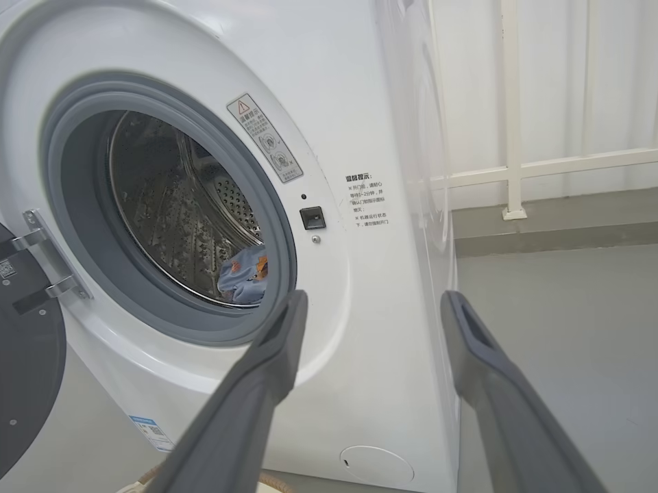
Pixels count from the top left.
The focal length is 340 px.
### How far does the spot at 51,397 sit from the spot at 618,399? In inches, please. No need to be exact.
35

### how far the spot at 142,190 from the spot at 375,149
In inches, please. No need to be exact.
21

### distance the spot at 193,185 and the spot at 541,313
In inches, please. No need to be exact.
33

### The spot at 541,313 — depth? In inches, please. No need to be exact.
29

